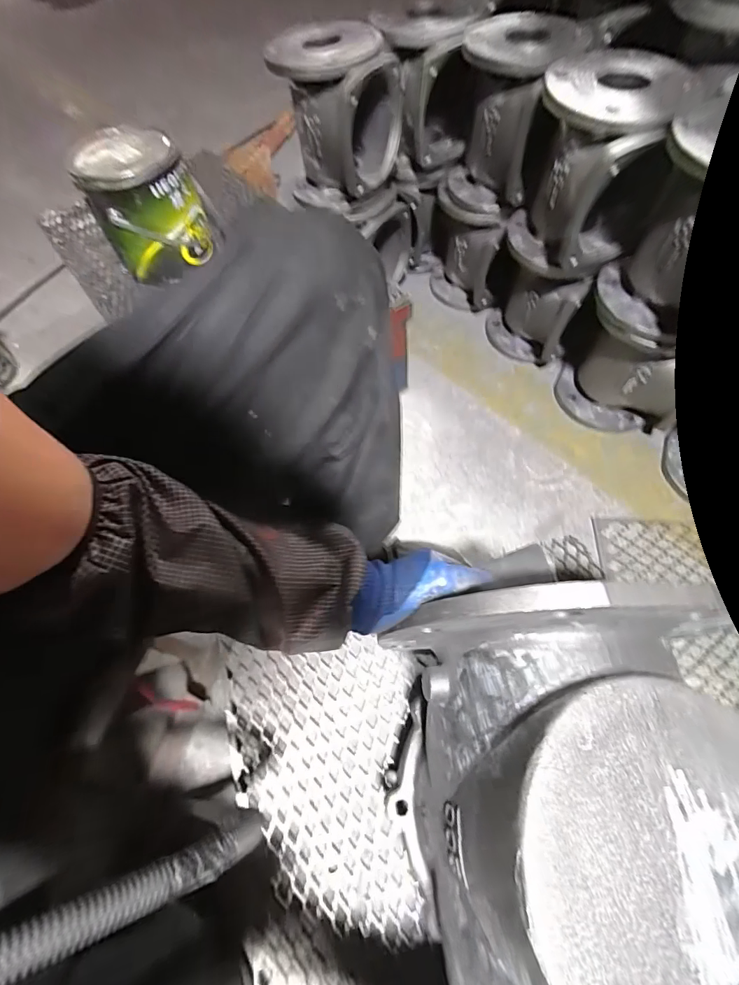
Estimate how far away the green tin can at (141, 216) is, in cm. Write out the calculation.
Endpoints: (94, 133), (180, 279)
Actual size ≈ 26.3 cm
Apparent size = √((180 - 94)² + (279 - 133)²) = 169 px
Focal length ≈ 410 px
Depth = focal length × actual size / apparent size = 410 × 26.3 / 169 = 63.8 cm
